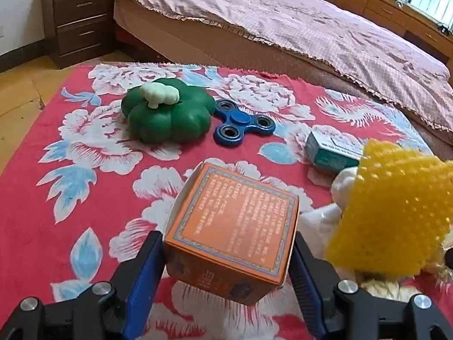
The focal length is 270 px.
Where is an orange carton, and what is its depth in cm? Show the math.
Position in the image: (231, 229)
Endpoints: (171, 214), (290, 257)
Size in pixels = sqrt((290 - 171)^2 + (257 - 214)^2) = 127 px
True size ≈ 4.9 cm
Depth = focal length * true size / size in pixels = 270 * 4.9 / 127 = 10.4 cm
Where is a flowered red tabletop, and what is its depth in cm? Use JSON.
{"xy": [29, 185], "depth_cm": 17.7}
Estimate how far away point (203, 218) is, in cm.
10.0
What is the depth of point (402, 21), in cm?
210.5
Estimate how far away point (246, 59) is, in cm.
91.7
